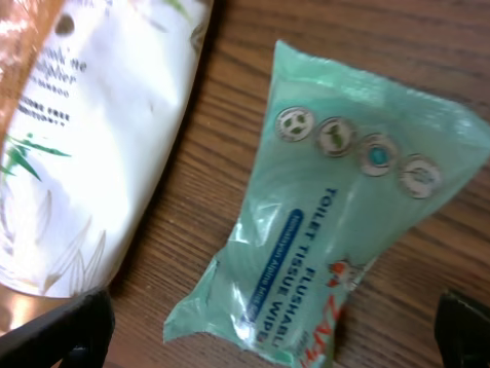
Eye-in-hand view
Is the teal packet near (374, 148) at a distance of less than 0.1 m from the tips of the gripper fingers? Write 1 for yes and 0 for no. 1
